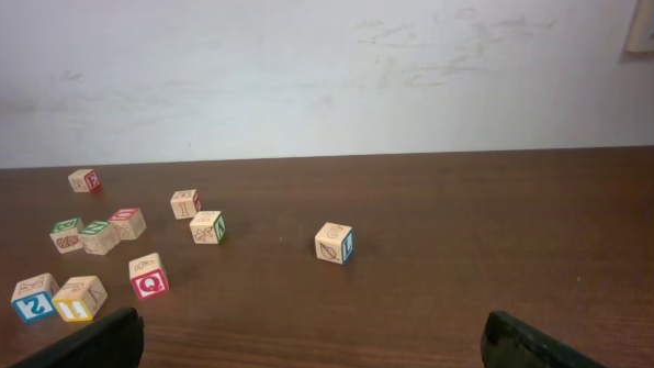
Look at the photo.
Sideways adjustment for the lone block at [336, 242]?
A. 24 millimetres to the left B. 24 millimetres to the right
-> B. 24 millimetres to the right
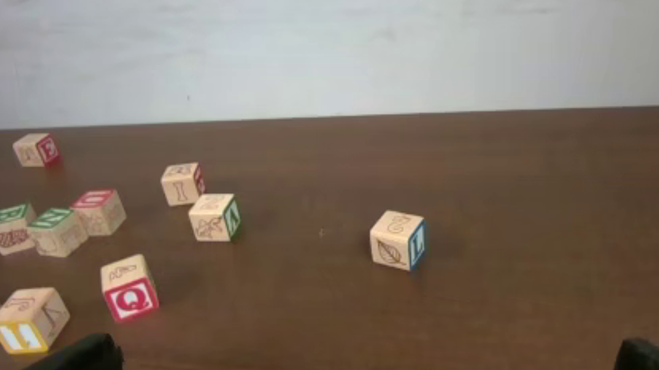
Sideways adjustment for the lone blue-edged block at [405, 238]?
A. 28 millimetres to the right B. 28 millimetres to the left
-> A. 28 millimetres to the right
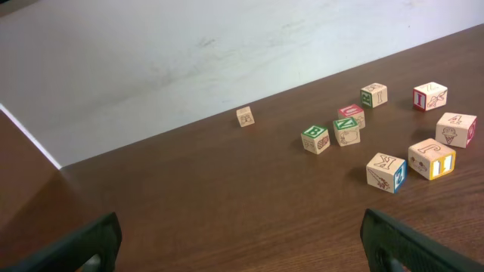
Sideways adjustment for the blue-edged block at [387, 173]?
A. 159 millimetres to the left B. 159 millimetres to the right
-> B. 159 millimetres to the right
